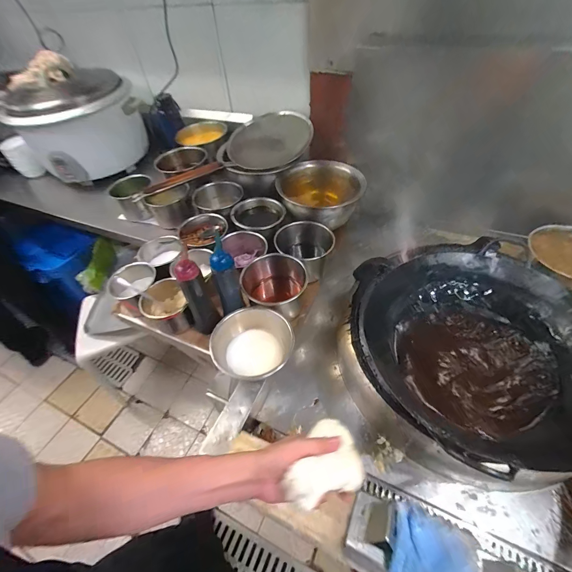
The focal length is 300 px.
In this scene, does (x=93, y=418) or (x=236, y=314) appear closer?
(x=236, y=314)

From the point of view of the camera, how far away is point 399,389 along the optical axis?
22.26 inches

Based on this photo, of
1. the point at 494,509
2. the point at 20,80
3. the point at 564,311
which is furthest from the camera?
the point at 20,80

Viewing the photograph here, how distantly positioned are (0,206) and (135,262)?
0.913 meters

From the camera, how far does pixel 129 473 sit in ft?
1.207

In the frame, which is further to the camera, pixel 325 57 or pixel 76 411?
pixel 76 411

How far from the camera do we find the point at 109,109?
101.0 cm

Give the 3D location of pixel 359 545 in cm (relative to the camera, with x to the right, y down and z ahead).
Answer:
(10.9, 38.4, 44.3)

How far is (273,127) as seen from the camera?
40.50 inches

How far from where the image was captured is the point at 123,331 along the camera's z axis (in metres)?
1.138

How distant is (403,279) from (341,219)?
286 millimetres

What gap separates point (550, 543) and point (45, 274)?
1.683 meters

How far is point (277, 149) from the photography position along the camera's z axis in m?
1.038

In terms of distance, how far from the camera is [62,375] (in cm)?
152.1

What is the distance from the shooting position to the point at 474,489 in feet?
1.780

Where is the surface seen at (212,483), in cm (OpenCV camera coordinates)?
(-9.2, 24.8, 37.8)

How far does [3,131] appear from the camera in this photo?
1.080 m

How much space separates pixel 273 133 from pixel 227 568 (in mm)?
1483

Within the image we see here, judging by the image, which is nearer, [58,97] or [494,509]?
[494,509]

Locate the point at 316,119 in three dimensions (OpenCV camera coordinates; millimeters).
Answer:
(101, -542, 975)

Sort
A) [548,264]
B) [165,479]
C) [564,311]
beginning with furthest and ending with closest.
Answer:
[548,264] > [564,311] > [165,479]

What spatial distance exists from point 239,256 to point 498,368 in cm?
66.8

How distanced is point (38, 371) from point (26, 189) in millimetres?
908
